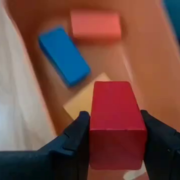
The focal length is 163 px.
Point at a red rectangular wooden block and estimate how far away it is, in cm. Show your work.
Pixel: (116, 120)
Edges: (90, 125), (145, 126)
Span in pixels = √((145 − 90)² + (126 − 125)²) = 55 px
True span ≈ 2.8 cm
Distance from the camera = focal length × true span / span in pixels = 163 × 2.8 / 55 = 8.3 cm
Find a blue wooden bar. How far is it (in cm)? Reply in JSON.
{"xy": [64, 55], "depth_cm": 17.3}
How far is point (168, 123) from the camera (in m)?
0.190
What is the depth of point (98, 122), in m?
0.082
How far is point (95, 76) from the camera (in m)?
0.212
